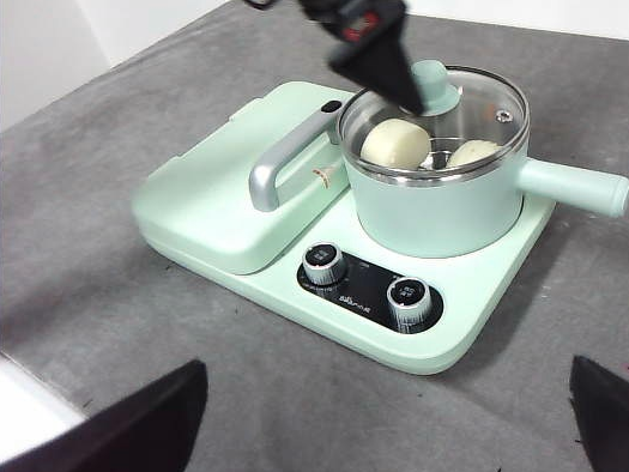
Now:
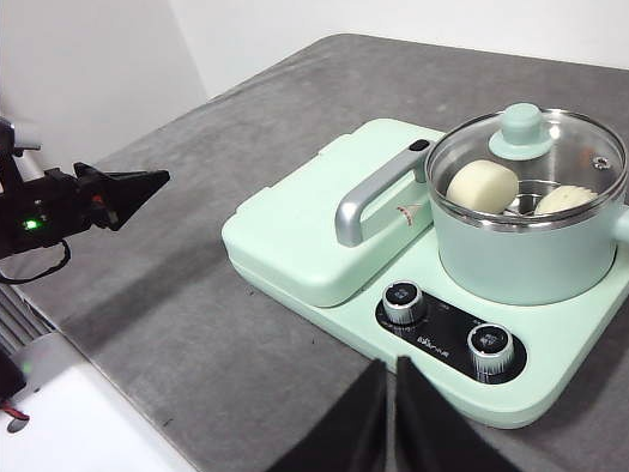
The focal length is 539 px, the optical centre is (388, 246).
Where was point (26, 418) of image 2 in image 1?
out of view
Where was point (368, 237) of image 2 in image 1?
[285, 201]
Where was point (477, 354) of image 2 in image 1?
[397, 306]
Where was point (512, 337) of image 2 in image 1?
[429, 288]
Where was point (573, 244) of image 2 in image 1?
[481, 196]
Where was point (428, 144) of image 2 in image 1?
[340, 105]
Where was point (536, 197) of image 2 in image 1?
[447, 153]
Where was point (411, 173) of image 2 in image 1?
[325, 134]
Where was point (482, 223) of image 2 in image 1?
[396, 180]
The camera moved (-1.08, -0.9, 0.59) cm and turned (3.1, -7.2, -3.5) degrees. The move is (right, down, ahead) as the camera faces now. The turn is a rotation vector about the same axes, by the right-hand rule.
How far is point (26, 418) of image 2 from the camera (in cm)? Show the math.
In image 1: out of view, so can't triangulate
Estimated depth ≈ 50.5 cm
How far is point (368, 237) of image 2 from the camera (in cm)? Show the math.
In image 1: (285, 201)
Lens distortion: small
Corrected for the turn = (285, 201) rotated by (-3.1, 7.2, 3.5) degrees = (356, 227)
Disparity in x = 356 - 368 = -12 px
Pixels from centre = 356 - 388 = -32 px
Depth = (focal length · move right - pixels from centre · move ahead) / disparity = (539 · (-1.08) - (-32) · 0.59) / (-12) = (-582.12 - (-18.88)) / (-12) = -563.24 / (-12) = 46.9 cm
